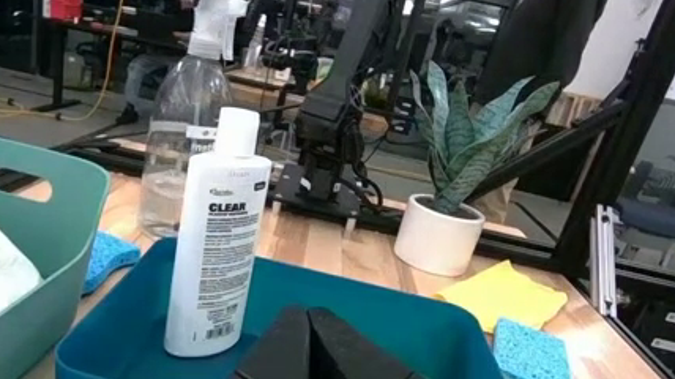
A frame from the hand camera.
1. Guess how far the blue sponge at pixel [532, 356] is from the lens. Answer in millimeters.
453 millimeters
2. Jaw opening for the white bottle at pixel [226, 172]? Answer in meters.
0.054 meters
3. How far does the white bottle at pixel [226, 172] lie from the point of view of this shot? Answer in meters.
0.331 meters
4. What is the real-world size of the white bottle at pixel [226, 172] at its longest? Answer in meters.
0.180 meters
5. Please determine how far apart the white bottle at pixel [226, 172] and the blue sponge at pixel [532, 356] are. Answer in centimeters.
32.5 centimeters
